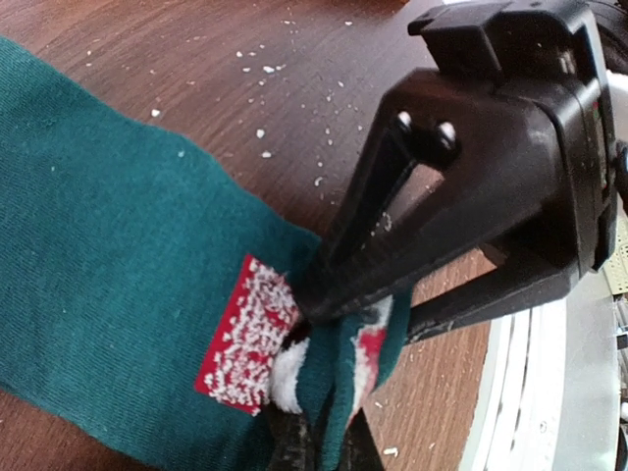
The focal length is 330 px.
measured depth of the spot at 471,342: 161 mm.
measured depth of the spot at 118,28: 99 mm.
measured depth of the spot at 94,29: 92 mm.
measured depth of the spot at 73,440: 59 mm.
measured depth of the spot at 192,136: 107 mm.
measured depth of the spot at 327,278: 91 mm.
